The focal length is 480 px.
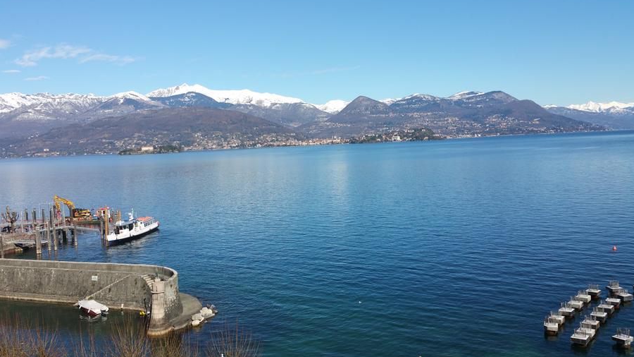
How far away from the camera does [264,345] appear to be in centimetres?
3147

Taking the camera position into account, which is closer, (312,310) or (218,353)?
(218,353)

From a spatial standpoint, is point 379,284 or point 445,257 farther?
point 445,257

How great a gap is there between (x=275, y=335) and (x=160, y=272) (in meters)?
10.9

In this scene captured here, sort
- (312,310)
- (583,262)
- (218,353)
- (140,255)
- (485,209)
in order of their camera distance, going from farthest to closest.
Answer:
(485,209) > (140,255) > (583,262) > (312,310) > (218,353)

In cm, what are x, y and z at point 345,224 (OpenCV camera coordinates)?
(402, 654, 6787)

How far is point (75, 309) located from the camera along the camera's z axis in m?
37.7

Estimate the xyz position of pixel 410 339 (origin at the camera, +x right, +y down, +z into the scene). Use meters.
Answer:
(6.15, 10.59, 31.91)

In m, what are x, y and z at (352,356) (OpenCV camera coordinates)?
(2.19, 11.00, 29.79)

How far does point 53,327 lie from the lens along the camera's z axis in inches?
1368

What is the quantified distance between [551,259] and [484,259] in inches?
248

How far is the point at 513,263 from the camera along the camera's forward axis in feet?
153

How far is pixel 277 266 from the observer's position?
48.6 meters

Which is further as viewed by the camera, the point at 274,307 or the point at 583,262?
the point at 583,262

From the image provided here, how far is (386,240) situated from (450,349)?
27.7 m

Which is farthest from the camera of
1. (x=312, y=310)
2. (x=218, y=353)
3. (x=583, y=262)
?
(x=583, y=262)

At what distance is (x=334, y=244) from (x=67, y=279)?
28626mm

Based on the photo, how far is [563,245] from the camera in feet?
172

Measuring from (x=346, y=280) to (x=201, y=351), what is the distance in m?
16.6

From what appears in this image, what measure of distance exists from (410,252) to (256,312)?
21.0m

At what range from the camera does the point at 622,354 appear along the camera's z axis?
29.5 meters

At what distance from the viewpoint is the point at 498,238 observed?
56.3m

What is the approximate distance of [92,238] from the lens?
236 ft
